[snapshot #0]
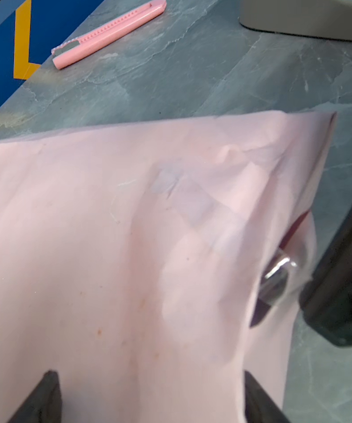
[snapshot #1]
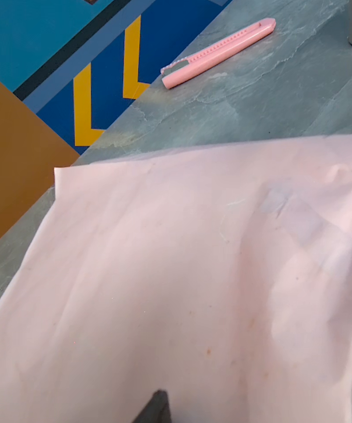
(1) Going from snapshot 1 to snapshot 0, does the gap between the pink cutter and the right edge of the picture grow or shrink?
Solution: grow
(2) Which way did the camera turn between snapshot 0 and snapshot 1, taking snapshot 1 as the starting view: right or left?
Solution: right
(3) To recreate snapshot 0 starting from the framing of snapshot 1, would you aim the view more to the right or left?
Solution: right
